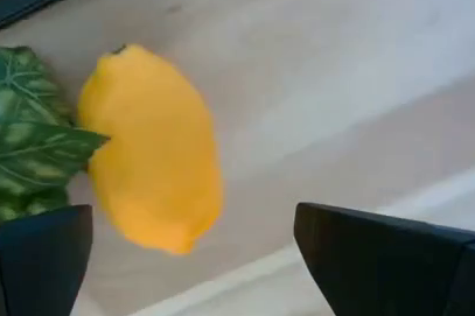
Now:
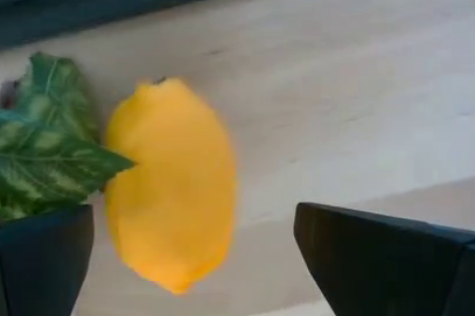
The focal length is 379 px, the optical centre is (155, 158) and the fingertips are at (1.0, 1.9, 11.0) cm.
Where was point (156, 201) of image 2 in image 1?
[141, 170]
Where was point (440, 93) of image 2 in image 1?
[404, 3]
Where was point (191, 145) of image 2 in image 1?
[165, 106]
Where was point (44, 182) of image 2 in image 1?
[25, 175]
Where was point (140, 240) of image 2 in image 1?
[134, 212]
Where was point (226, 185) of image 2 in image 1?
[207, 140]
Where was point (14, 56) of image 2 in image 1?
out of view
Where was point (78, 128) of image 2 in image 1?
[49, 114]
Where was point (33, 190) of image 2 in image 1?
[15, 185]
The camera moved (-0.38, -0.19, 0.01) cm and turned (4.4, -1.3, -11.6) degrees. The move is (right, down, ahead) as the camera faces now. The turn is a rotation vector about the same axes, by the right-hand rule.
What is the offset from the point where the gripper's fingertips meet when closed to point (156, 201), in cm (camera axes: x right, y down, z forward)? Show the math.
In image 1: (141, 170)
Lens distortion: small
With the camera's turn undone = (141, 170) rotated by (-4.4, 1.3, 11.6) degrees = (144, 197)
Disparity in x = 144 − 156 = -12 px
Pixels from centre = 144 − 155 = -11 px
Depth = (focal length × move right − pixels from centre × move ahead) / disparity = (379 × (-0.38) − (-11) × 0.01) / (-12) = (-144.02 − (-0.11)) / (-12) = -143.91 / (-12) = 12.0 cm
Right of the camera = (x − centre x) × depth / focal length = (156 − 155) × 12.0 / 379 = 0.0 cm
Down from the camera = (y − centre y) × depth / focal length = (201 − 158) × 12.0 / 379 = 1.4 cm
Offset = (right, down, depth) − fingertips = (0.0, 1.4, 12.0) − (1.0, 1.9, 11.0) = (-1.0, -0.5, 1.0) cm
Is that point where the fingertips would close? maybe
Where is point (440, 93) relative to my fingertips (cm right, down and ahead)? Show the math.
In image 1: (404, 3)
Lens distortion: small
With the camera's turn undone = (404, 3) rotated by (-4.4, 1.3, 11.6) degrees = (434, 87)
Disparity in x = 434 − 440 = -6 px, too small to triangulate
Estimated depth ≈ 15.6 cm
Right of the camera ≈ 11.9 cm
Down from the camera ≈ -2.7 cm
Offset = (right, down, depth) − fingertips = (11.9, -2.7, 15.6) − (1.0, 1.9, 11.0) = (10.9, -4.6, 4.6) cm
Is that point where the fingertips would close? no
